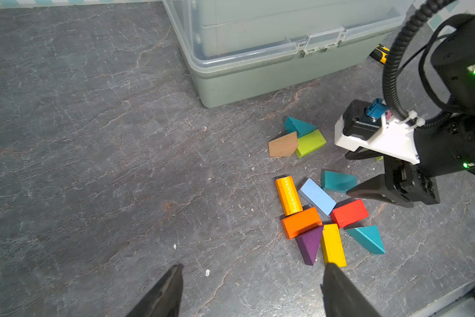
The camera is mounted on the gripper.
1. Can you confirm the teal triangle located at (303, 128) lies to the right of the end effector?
Yes
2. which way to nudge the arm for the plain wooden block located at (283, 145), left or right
Right
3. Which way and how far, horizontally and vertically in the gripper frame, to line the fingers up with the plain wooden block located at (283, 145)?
Right by 56 millimeters; down by 50 millimeters
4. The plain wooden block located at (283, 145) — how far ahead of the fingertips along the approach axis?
Approx. 277 millimeters
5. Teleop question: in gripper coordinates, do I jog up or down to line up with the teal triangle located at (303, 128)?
Down
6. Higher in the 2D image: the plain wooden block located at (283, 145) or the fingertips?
The plain wooden block located at (283, 145)
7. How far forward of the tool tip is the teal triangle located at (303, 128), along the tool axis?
Approx. 300 millimeters
